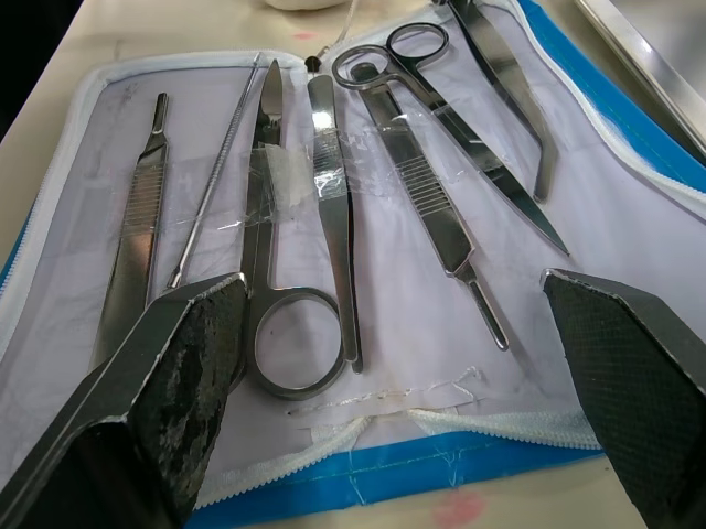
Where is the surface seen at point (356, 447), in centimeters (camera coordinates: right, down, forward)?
(0.1, 3.7, 8.6)

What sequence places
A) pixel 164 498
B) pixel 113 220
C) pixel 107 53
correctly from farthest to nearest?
pixel 107 53 → pixel 113 220 → pixel 164 498

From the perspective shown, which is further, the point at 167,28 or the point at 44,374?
the point at 167,28

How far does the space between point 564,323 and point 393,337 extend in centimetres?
3.6

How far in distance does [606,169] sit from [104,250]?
139mm

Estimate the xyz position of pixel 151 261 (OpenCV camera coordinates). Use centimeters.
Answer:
(-5.2, 0.0, 11.3)

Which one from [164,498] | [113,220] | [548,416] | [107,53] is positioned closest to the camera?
[164,498]

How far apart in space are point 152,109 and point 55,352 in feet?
0.31

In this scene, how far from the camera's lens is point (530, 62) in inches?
6.15

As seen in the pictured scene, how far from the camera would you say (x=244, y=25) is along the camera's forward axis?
212 millimetres

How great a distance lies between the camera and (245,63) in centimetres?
17.3

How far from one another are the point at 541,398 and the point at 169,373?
0.07 metres

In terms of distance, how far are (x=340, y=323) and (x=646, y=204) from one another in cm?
8.6

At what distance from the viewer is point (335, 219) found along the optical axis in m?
0.12

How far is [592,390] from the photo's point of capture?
7.9cm

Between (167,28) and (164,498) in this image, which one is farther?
(167,28)

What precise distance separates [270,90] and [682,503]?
0.15 metres

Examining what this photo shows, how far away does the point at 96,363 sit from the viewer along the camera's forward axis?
9.5 centimetres

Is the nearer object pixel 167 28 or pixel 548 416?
pixel 548 416

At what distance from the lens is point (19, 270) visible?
112 millimetres

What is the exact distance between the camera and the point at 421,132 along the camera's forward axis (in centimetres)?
14.1

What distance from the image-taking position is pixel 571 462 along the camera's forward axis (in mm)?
83

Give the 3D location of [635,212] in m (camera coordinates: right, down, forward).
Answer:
(0.073, -0.013, 0.112)
